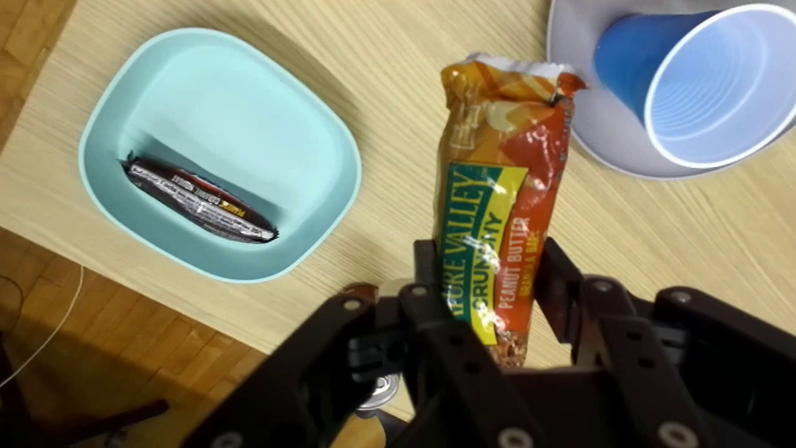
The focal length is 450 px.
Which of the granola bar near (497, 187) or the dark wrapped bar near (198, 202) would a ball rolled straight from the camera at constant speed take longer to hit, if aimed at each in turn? the dark wrapped bar
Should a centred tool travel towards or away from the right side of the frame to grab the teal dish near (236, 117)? away from
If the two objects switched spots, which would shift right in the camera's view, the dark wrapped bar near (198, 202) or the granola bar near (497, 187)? the dark wrapped bar
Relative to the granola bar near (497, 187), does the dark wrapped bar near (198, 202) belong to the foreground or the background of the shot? the background
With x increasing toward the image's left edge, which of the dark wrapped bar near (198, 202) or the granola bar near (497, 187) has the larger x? the dark wrapped bar
